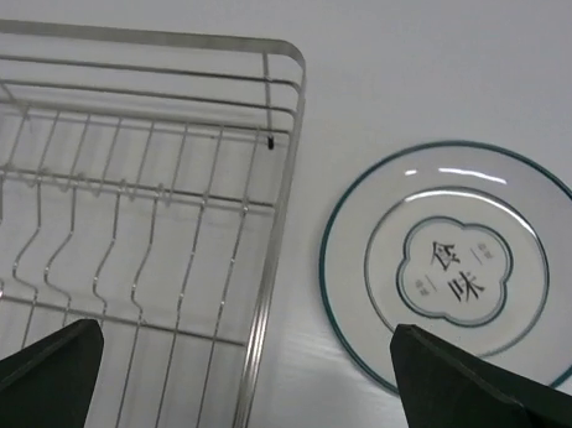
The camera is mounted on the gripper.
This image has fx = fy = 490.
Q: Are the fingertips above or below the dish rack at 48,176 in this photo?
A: In the photo, the fingertips are below the dish rack at 48,176.
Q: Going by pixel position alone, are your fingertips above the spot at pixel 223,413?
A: Yes.
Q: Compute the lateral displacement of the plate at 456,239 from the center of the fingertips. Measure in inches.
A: Best guess: 6.4in to the right.
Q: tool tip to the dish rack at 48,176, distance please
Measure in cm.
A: I'd put it at 35.3cm.
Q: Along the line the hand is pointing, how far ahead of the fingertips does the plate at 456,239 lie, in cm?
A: 17.6cm.
